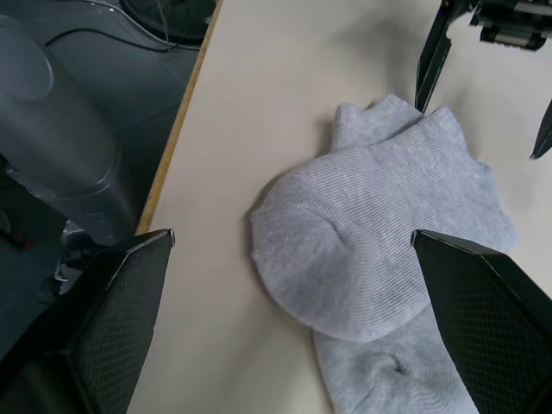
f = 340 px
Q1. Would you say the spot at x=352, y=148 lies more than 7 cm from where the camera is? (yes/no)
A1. yes

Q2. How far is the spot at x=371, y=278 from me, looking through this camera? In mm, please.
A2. 133

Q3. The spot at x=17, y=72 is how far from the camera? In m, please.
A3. 0.237

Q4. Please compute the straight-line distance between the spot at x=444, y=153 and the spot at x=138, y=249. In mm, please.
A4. 179

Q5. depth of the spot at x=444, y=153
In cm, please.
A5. 19.3

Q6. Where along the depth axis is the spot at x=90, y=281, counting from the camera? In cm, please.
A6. 6.6

